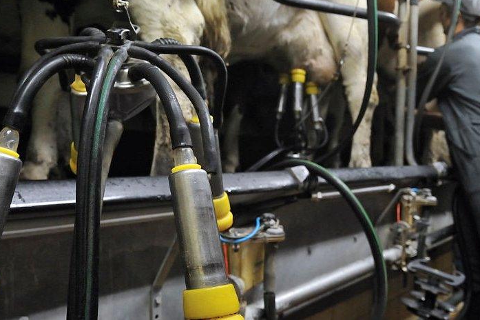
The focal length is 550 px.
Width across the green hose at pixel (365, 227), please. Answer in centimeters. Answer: 2.6 cm.
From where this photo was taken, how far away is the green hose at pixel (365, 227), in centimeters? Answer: 130.6 cm.
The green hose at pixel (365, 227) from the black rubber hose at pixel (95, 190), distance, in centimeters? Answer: 81.9 cm.
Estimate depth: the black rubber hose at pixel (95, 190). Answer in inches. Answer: 25.4 in.
